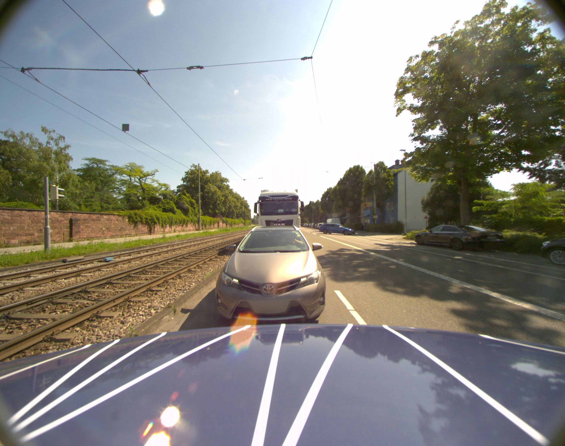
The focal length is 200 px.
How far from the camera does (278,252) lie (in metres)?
4.76

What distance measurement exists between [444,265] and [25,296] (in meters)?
12.5

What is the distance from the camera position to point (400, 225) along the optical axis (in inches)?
1192

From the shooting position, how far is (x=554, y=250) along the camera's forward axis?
24.0 ft

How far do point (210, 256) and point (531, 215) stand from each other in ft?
74.5

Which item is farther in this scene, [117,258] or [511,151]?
[511,151]

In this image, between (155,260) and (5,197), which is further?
(5,197)

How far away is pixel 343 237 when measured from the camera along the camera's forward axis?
22.2 metres

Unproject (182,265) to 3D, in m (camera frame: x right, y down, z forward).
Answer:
(-4.17, 1.66, 8.21)

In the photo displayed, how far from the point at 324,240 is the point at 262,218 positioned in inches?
335

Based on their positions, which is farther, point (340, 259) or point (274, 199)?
point (274, 199)

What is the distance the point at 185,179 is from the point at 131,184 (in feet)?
53.8

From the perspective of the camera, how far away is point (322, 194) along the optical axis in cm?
6362

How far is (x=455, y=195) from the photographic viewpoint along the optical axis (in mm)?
18612

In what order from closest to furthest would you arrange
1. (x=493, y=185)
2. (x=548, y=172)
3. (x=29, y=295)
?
1. (x=29, y=295)
2. (x=493, y=185)
3. (x=548, y=172)

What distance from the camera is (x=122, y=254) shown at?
10492 mm

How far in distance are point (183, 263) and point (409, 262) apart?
9.38m

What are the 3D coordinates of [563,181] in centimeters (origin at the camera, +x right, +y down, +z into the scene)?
(2710, -428, 1922)

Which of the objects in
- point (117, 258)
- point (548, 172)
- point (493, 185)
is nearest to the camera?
point (117, 258)

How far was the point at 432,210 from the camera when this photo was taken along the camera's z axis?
21.0 metres

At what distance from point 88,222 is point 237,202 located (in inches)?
2311

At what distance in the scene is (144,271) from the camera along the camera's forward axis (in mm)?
6741

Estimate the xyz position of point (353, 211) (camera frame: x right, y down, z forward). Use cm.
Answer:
(1627, -320, 4638)
